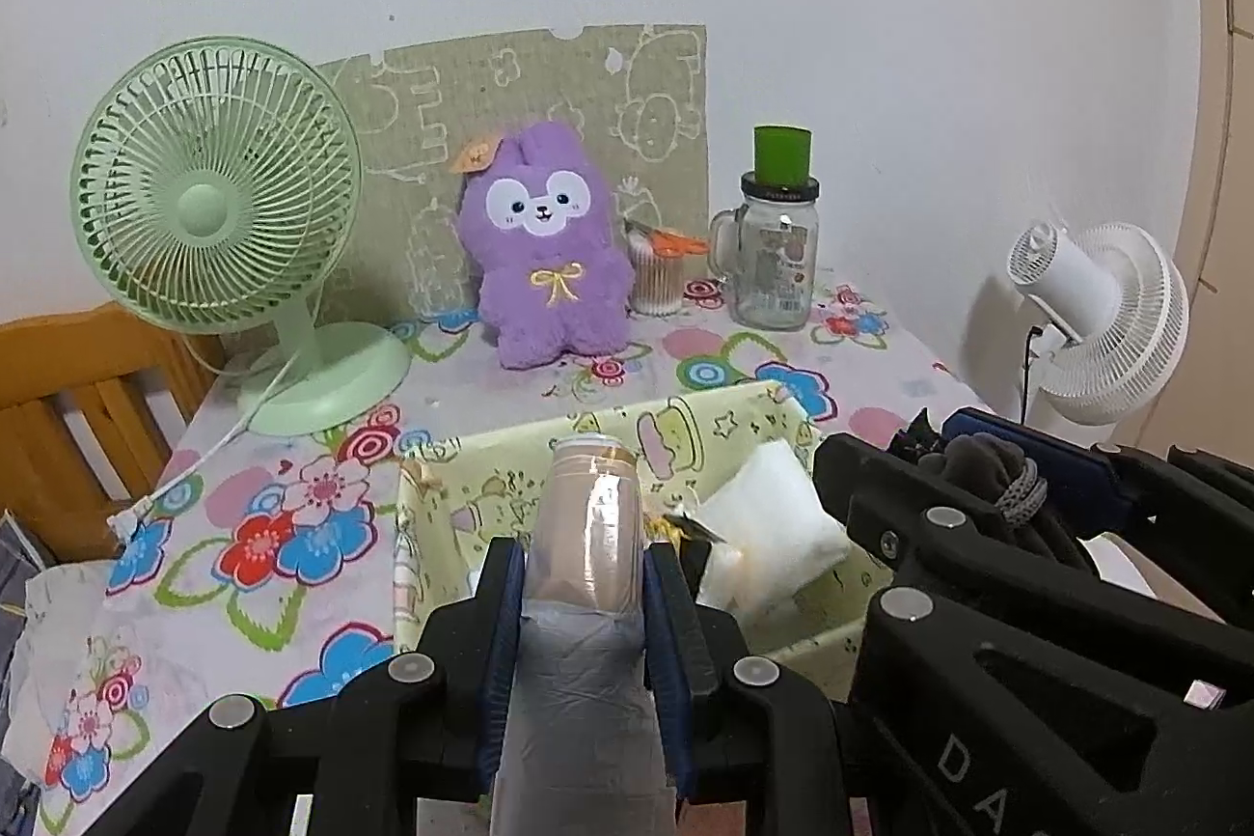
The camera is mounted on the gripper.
Reading the picture downward from its upper edge, which comes last, the green fan or the wrapped beige-and-grey soft pack?
[1] the wrapped beige-and-grey soft pack
[2] the green fan
=> [1] the wrapped beige-and-grey soft pack
Which fits the blank to make this false, closer to or farther from: 'the green fan is ___ the camera than the purple plush'?
[1] closer to
[2] farther from
=> [2] farther from
To make the green fan as far from the camera as the wrapped beige-and-grey soft pack, which way would the green fan need to move, toward the camera or away from the camera?
[1] away from the camera
[2] toward the camera
=> [2] toward the camera
If the purple plush tows the green fan behind it, which way is the pair heading in the image, right or left?
[1] left
[2] right
=> [2] right
Would turning the camera right swing it toward or away from the green fan?
[1] away from
[2] toward
=> [1] away from
Rebuilding this photo as paper cutout layers, should the purple plush be placed in front of the wrapped beige-and-grey soft pack?
[1] yes
[2] no
=> [2] no
